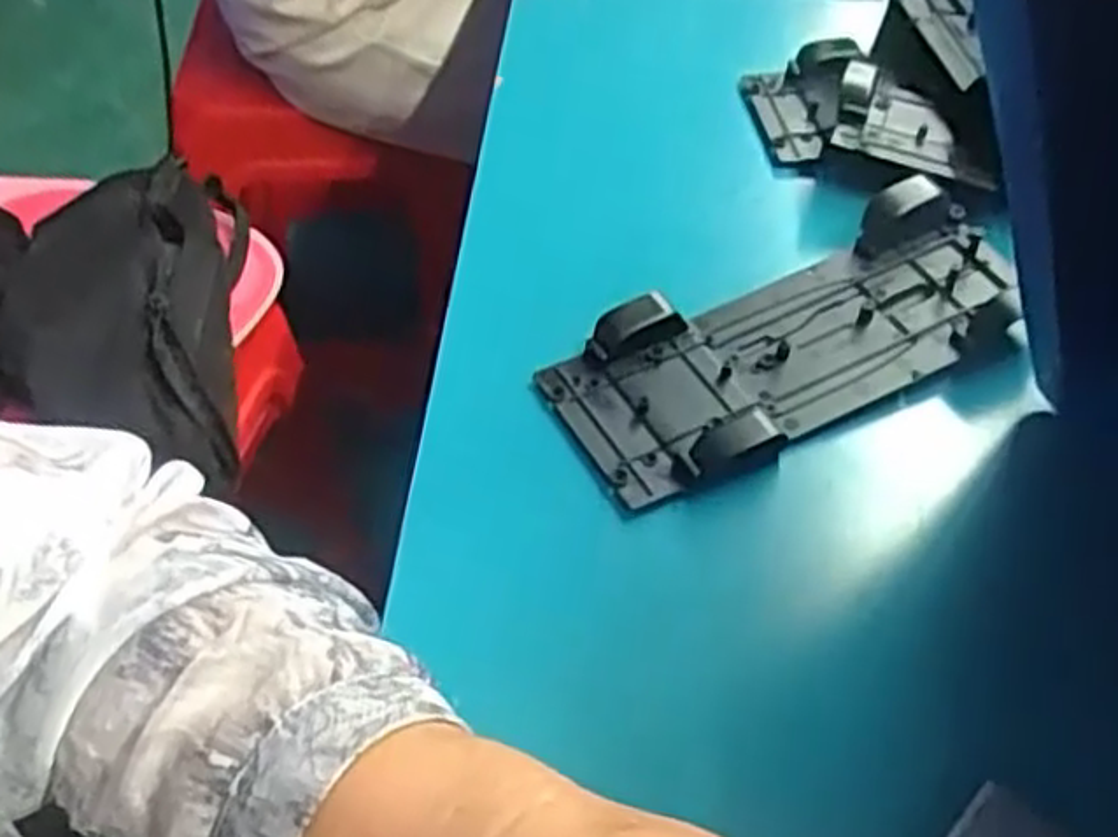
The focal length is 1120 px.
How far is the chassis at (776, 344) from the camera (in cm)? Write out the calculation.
Edge pixels: (574, 442), (985, 237)
Real size: about 17.0 cm
Apparent size = sqrt((985 - 574)^2 + (442 - 237)^2) = 459 px
Depth = focal length * real size / apparent size = 1120 * 17.0 / 459 = 41.5 cm
